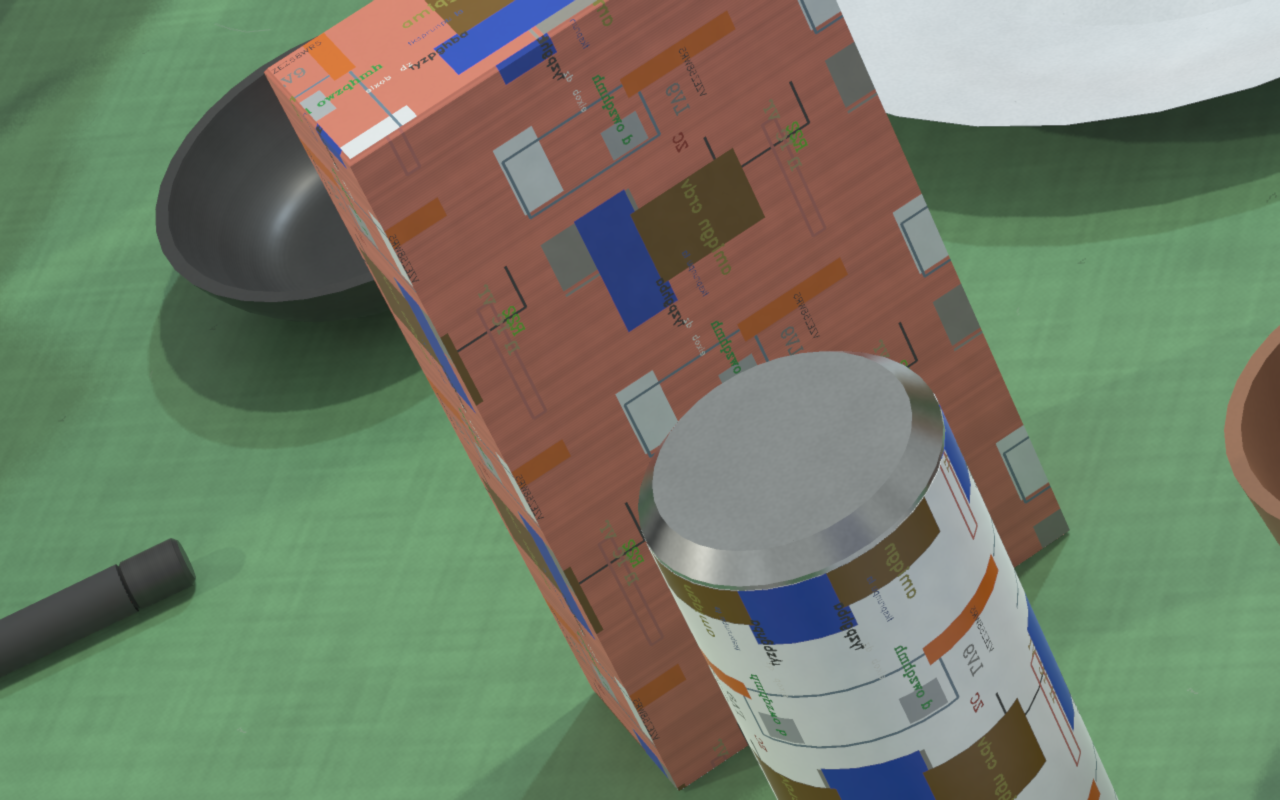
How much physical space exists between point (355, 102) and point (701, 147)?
6.4cm

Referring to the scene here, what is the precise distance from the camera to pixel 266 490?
1189 mm

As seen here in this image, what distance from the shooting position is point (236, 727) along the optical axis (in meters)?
1.139

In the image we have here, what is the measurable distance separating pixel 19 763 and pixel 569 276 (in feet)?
0.681

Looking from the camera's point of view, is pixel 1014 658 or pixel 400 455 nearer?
pixel 1014 658

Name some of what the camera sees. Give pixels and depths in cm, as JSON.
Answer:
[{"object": "box", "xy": [637, 274], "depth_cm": 101.6}]

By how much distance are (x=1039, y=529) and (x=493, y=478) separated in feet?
0.360

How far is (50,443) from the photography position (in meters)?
1.226

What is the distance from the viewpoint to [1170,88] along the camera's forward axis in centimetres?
114.7

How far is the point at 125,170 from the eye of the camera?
128.7 centimetres

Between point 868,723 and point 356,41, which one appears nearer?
point 868,723

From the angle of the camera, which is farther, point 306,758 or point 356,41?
point 306,758

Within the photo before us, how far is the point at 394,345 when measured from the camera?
1.208 meters

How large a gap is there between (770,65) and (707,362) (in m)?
0.059

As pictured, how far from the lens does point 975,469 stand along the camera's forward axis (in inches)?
42.29

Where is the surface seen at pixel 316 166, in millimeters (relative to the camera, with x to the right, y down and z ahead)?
(-58, -42, 1017)

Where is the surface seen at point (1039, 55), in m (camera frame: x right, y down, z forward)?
(0.083, -0.071, 1.184)

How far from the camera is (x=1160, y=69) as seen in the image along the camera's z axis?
3.806 feet
